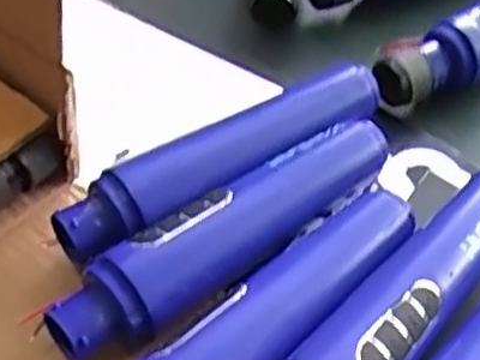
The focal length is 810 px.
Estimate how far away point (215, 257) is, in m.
0.334
